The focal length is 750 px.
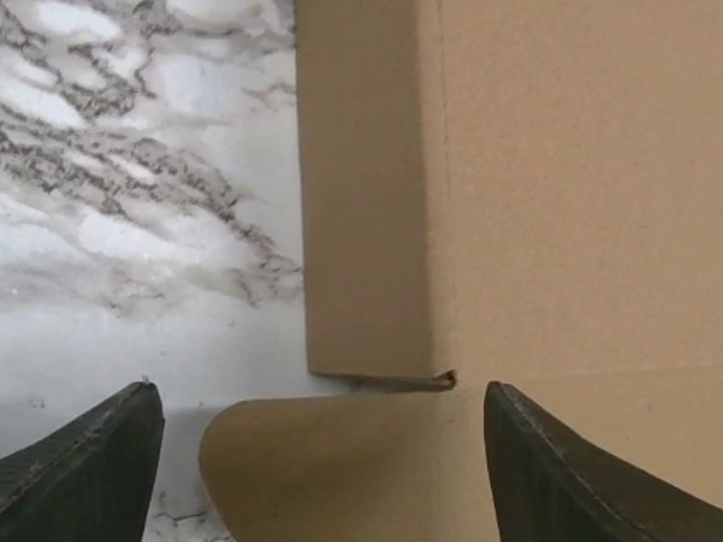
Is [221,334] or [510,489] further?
[221,334]

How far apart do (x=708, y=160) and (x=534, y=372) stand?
9.1 centimetres

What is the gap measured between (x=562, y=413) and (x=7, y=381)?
0.432ft

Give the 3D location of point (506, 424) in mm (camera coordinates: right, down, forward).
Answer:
(25, 26, 125)

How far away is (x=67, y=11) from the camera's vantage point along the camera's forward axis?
18.7cm

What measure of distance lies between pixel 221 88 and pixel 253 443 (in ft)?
0.320

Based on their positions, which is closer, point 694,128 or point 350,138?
point 350,138

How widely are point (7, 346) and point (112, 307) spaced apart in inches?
1.02

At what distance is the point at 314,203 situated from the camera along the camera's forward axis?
0.681 ft

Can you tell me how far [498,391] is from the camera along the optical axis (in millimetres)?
137

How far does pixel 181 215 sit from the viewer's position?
0.646ft

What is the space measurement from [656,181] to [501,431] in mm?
107

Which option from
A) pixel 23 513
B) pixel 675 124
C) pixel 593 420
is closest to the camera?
pixel 23 513

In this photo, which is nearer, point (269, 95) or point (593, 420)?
point (593, 420)

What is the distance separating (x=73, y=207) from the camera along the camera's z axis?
18.3 cm

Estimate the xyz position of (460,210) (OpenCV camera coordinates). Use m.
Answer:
(0.022, -0.013, 0.167)

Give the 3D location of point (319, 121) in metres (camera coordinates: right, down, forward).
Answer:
(-0.012, -0.041, 0.205)

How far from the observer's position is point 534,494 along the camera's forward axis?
10.7 centimetres

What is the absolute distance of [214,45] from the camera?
207 millimetres

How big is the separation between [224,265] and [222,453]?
51mm

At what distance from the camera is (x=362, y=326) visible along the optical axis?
0.185 meters

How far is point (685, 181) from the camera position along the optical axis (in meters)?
0.211

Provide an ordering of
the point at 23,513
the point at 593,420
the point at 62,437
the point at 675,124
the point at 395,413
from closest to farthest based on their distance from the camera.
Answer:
the point at 23,513 → the point at 62,437 → the point at 395,413 → the point at 593,420 → the point at 675,124
